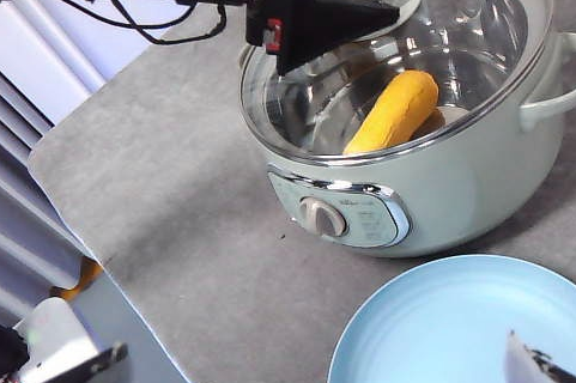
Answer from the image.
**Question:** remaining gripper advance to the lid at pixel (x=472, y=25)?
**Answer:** approx. 0.373 meters

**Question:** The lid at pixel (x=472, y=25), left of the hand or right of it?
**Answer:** right

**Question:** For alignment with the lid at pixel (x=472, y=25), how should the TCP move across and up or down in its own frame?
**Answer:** 0.124 meters right; 0.087 meters up

